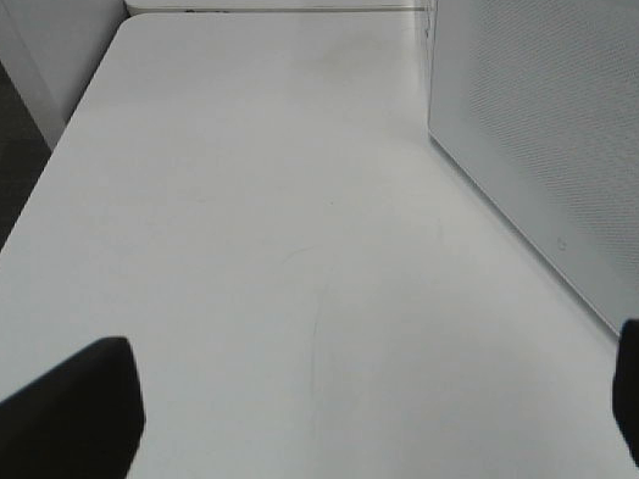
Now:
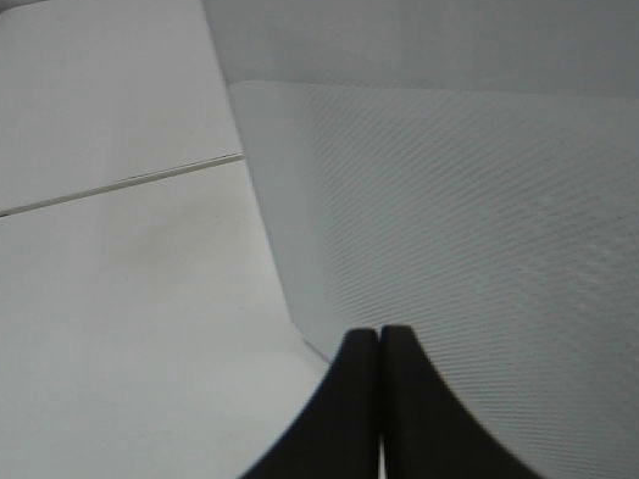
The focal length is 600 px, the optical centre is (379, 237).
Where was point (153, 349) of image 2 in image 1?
[330, 123]
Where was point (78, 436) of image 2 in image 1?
[283, 160]
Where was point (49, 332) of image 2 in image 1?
[262, 97]
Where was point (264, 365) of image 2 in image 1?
[401, 149]
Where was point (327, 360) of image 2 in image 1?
[443, 156]
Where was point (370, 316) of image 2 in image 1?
[488, 118]
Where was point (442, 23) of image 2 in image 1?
out of view
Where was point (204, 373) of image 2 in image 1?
[362, 145]
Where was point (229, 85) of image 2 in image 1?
out of view
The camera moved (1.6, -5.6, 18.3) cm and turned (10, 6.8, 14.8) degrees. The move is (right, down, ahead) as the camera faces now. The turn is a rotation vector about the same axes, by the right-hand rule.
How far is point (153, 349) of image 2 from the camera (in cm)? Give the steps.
Match in image 1: (330, 123)
Lens distortion: small
With the camera's turn undone = (330, 123) rotated by (-10, -6.8, -14.8) degrees = (245, 252)
Disparity in y = 252 - 349 = -97 px
Pixels from centre = 252 - 237 = 15 px
Depth = (focal length · move down - pixels from centre · move ahead) / disparity = (600 · (-5.6) - 15 · 18.3) / (-97) = (-3360 - 274.5) / (-97) = -3634.5 / (-97) = 37.5 cm
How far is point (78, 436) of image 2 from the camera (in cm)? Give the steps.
Match in image 1: (283, 160)
Lens distortion: small
With the camera's turn undone = (283, 160) rotated by (-10, -6.8, -14.8) degrees = (206, 301)
Disparity in y = 301 - 436 = -135 px
Pixels from centre = 301 - 237 = 64 px
Depth = (focal length · move down - pixels from centre · move ahead) / disparity = (600 · (-5.6) - 64 · 18.3) / (-135) = (-3360 - 1171.2) / (-135) = -4531.2 / (-135) = 33.6 cm
